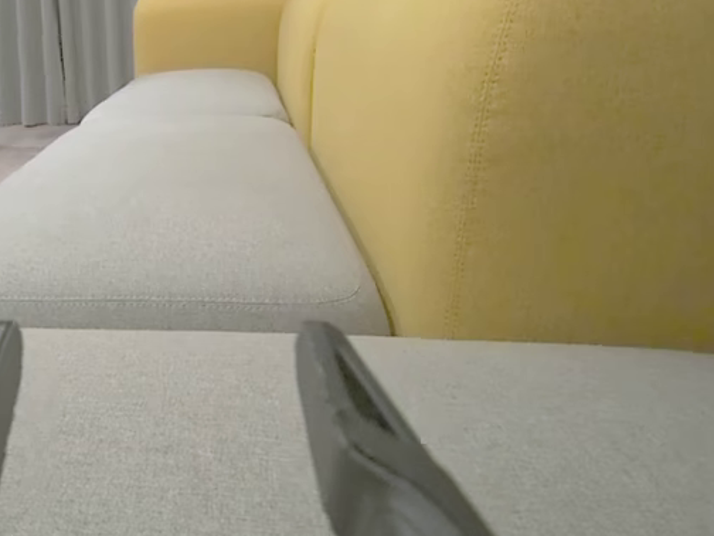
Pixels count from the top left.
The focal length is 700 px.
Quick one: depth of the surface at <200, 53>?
Roughly 283.9 centimetres
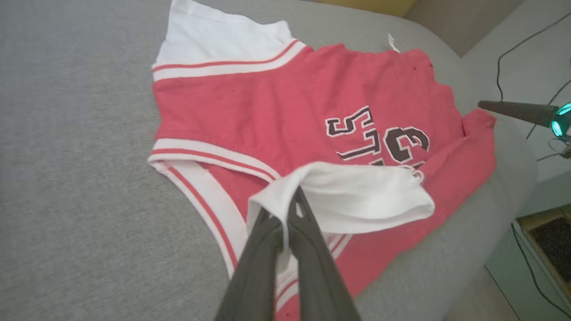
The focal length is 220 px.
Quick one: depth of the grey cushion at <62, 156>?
Roughly 13.9 centimetres
